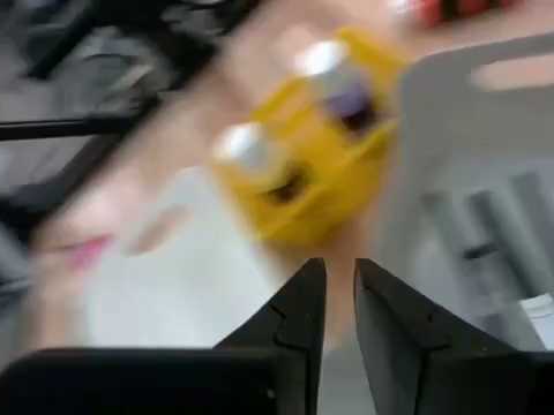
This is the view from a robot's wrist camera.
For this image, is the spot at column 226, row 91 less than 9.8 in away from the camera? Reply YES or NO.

NO

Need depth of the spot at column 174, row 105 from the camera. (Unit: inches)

From where the picture was taken, the spot at column 174, row 105 is about 21.1 in away.

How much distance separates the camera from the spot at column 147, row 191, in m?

Seen from the camera, the spot at column 147, row 191 lies at a depth of 0.472 m.

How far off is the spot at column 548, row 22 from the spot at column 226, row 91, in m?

The spot at column 548, row 22 lies at a distance from the spot at column 226, row 91 of about 0.336 m.

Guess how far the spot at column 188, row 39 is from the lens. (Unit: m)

The spot at column 188, row 39 sits 0.526 m from the camera.

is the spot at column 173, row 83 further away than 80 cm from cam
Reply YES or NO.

NO

